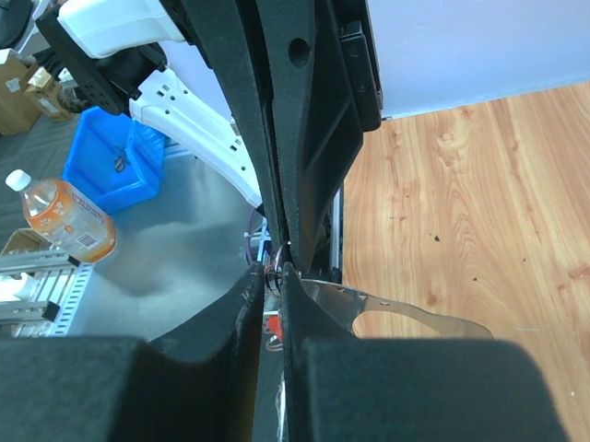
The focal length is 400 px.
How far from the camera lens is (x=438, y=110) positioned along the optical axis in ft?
2.223

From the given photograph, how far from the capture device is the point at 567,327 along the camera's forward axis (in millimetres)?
431

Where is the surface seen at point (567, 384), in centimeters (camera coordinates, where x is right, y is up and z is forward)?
(27.4, -16.5, 40.1)

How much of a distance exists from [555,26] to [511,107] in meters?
0.132

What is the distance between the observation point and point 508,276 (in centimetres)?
48.1

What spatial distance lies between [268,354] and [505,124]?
493mm

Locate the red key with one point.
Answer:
(272, 327)

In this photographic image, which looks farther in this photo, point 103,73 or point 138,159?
point 138,159

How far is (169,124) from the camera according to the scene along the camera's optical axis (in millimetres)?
453

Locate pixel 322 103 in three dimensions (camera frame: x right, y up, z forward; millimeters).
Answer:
(11, 49, 164)

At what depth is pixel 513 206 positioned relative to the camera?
53.1 centimetres

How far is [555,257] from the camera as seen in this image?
0.476 m

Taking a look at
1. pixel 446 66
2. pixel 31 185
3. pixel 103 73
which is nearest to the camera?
pixel 103 73

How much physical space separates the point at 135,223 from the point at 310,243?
2.235 feet

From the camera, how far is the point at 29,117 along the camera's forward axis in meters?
3.117

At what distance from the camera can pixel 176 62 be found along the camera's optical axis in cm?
70.3

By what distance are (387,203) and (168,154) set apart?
50.3 cm

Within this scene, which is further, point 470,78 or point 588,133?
point 470,78
